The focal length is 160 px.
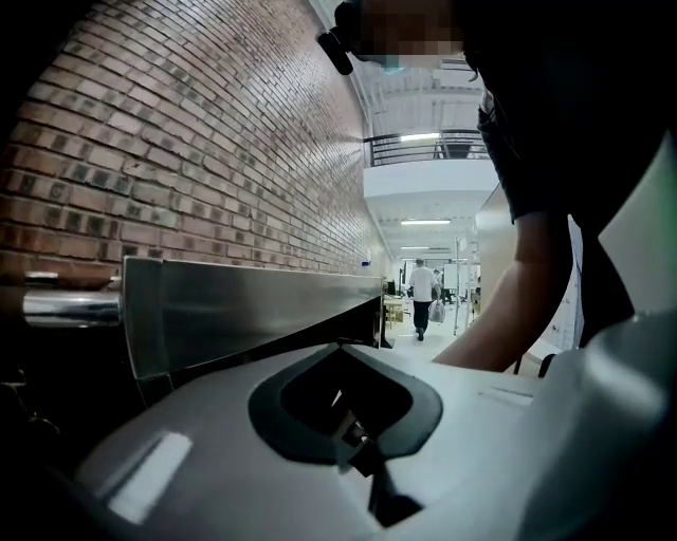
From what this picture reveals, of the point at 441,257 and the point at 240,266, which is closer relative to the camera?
the point at 240,266

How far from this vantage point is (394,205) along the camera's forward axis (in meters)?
2.909

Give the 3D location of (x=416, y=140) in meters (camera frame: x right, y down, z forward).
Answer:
(1.585, -2.655, 2.543)

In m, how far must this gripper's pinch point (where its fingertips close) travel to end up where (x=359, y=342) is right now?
0.682

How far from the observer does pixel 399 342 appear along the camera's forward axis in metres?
2.596

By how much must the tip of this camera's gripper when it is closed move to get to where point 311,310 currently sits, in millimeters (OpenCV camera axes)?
(-46, 4, 106)

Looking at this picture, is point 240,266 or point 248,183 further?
point 248,183

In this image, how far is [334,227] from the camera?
1.504m

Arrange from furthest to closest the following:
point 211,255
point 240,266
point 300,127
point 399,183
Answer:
1. point 399,183
2. point 300,127
3. point 211,255
4. point 240,266

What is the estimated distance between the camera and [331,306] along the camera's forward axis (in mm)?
271

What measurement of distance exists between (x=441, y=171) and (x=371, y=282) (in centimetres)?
282.9

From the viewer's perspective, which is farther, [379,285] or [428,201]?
[428,201]

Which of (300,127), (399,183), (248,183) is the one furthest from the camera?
(399,183)

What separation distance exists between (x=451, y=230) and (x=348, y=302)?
4853mm

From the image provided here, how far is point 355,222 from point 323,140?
1171 mm

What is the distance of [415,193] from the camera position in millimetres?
2378

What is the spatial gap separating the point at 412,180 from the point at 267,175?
2501 mm

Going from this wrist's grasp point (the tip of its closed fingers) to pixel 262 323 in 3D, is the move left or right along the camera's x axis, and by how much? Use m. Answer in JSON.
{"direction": "left", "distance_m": 0.082}

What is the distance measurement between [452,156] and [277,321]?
3680mm

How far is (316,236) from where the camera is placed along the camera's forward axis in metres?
1.188

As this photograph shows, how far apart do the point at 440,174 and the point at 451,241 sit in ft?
9.217

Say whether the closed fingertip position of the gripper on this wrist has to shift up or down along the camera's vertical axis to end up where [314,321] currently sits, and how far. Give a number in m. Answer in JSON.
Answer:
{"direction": "down", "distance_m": 0.023}

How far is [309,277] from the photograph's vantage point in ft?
0.700

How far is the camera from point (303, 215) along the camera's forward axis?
1.012 m

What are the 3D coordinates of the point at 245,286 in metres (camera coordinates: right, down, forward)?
(-0.081, 0.015, 0.128)

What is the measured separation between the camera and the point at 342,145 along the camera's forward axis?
166.6 centimetres

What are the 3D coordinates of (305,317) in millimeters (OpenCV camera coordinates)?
(-44, 64, 203)
